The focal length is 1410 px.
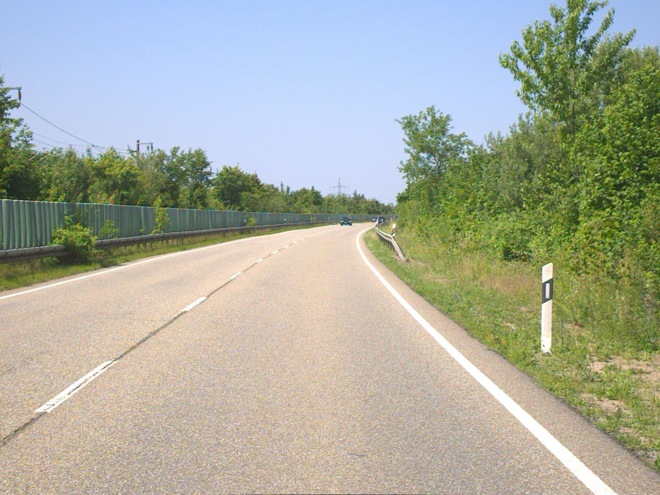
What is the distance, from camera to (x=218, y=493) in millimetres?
7842

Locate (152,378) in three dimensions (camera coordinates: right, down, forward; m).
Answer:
(-1.64, 1.21, 13.06)

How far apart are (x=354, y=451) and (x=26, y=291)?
1898 cm

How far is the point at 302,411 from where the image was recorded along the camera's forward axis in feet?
36.9

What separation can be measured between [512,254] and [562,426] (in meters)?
28.0

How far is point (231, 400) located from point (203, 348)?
452 centimetres

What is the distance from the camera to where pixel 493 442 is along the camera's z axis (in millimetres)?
9799

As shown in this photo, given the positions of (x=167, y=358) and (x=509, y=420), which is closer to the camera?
(x=509, y=420)

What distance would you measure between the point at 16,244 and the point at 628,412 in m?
24.7

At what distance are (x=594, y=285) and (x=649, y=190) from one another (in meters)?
2.46

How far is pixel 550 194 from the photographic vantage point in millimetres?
37985

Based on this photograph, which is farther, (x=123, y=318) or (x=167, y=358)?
(x=123, y=318)

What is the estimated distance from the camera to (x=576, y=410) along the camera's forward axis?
1166 centimetres

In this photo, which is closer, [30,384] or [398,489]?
[398,489]

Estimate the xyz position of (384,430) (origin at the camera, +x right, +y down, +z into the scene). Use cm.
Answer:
(39, 132, 1021)

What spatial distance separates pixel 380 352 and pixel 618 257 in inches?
416

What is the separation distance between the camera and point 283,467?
28.4 ft

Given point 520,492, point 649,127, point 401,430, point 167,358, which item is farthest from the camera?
point 649,127

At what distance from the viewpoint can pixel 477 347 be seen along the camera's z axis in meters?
17.1

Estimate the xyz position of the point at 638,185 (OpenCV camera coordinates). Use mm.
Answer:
(5546, -1103, 25383)

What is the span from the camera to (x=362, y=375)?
13.8 metres

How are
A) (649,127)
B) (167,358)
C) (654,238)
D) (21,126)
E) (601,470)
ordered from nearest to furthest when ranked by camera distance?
(601,470) → (167,358) → (654,238) → (649,127) → (21,126)

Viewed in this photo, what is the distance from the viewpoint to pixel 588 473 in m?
8.69
